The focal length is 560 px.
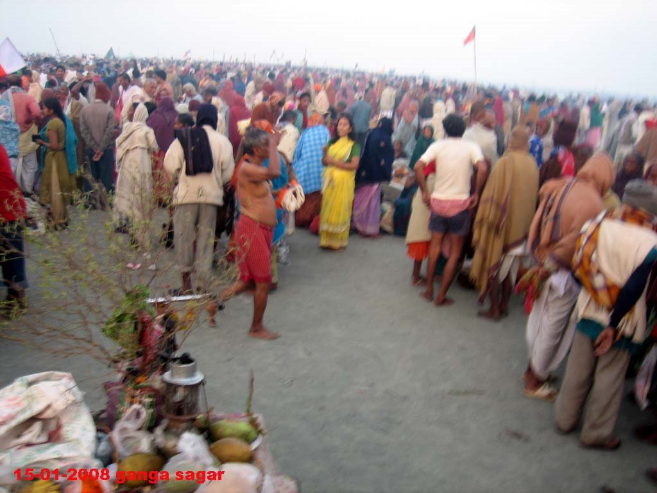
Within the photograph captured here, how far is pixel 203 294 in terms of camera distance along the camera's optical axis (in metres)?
2.62

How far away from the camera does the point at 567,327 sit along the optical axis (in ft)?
12.9

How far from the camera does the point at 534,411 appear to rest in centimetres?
396

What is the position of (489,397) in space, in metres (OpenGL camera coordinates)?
(1.18, -1.10, -4.10)

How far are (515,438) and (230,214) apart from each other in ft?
11.4

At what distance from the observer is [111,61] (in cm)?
3039

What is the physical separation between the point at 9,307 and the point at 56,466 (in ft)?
10.8

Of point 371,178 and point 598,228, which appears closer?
point 598,228

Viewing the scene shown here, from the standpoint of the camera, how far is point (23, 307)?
188 inches

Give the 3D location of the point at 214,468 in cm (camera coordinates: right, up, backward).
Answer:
(-44, -86, -216)

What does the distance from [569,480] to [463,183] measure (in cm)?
277

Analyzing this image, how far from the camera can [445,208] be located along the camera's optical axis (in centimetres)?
529

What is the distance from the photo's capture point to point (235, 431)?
2.50m

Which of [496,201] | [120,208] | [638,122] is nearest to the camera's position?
[496,201]

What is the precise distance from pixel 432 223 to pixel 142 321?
3548mm

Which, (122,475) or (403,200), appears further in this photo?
(403,200)

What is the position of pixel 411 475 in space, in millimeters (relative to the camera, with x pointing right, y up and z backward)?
(473, -1307, -3195)

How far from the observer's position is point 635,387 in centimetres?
396

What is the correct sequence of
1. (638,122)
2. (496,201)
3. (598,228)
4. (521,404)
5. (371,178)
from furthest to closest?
(638,122)
(371,178)
(496,201)
(521,404)
(598,228)

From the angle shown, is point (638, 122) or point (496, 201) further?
point (638, 122)

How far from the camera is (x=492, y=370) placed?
4.50 metres

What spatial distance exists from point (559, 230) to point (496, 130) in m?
5.32

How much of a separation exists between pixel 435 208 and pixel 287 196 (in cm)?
141
